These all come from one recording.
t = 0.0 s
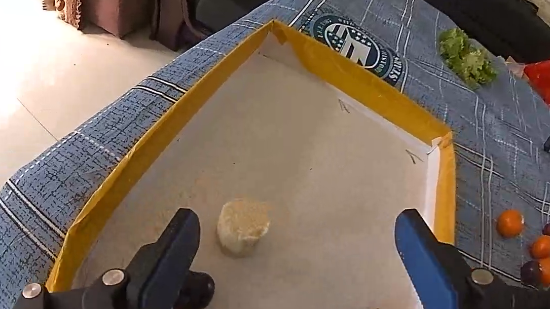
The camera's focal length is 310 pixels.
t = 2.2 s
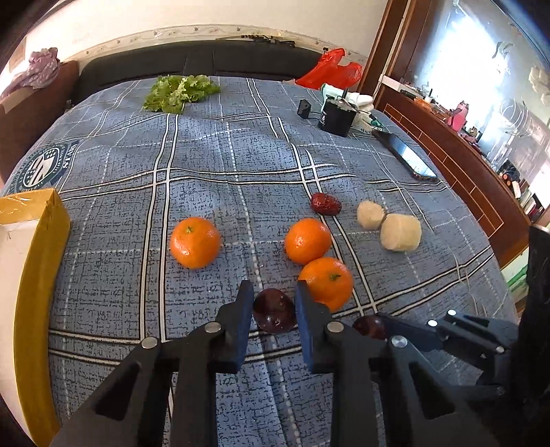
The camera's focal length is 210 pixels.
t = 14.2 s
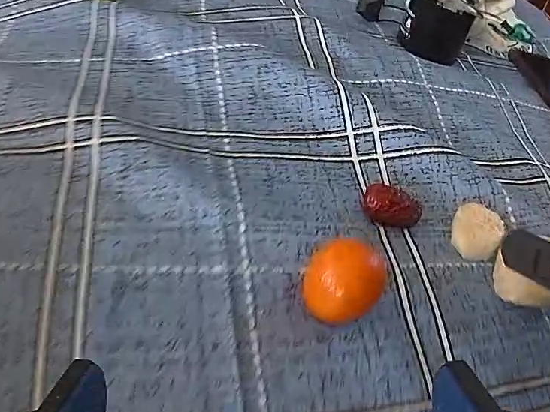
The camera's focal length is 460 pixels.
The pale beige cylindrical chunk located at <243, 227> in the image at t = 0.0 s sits 0.173 m from the camera.
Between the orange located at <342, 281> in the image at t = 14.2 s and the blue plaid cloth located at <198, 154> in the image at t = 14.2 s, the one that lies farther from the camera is the blue plaid cloth.
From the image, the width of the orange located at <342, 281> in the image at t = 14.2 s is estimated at 0.031 m.
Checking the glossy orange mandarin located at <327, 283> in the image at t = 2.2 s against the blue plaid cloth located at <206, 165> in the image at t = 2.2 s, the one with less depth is the glossy orange mandarin.
